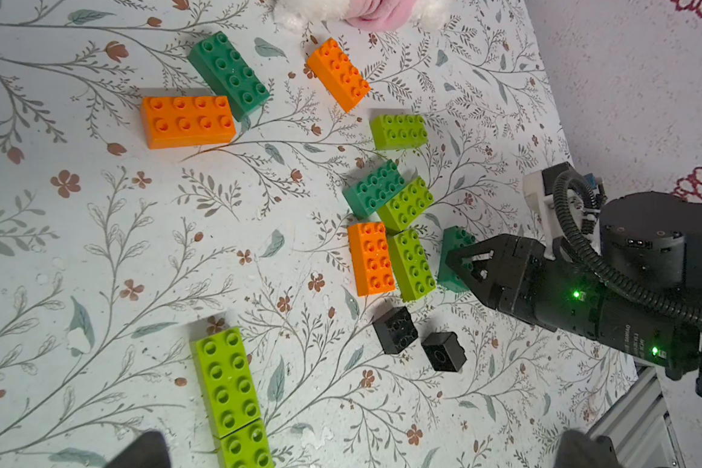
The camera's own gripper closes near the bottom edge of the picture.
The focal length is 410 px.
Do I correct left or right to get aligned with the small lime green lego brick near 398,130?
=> Right
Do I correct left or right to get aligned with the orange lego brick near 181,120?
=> Left
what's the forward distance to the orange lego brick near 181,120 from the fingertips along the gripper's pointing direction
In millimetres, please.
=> 242 millimetres
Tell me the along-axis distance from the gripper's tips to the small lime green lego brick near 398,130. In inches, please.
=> 14.6 inches
